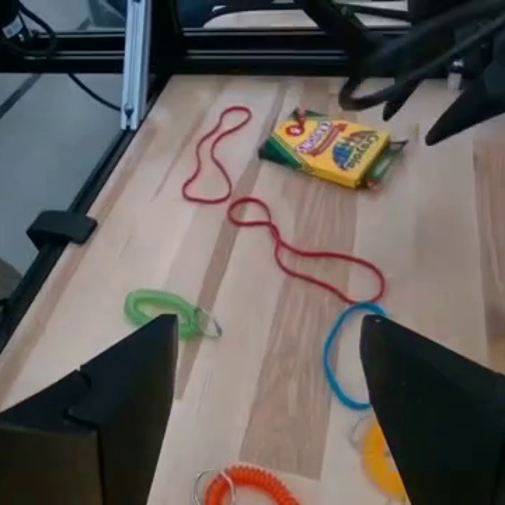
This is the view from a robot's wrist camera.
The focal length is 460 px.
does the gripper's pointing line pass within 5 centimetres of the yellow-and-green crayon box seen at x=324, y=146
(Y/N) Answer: N
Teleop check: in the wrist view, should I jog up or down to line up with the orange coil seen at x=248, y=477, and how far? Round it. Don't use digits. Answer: fourteen centimetres down
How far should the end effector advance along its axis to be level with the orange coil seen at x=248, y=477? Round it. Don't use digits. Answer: nine centimetres
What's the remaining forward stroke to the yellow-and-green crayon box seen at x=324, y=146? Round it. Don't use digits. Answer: thirty-one centimetres
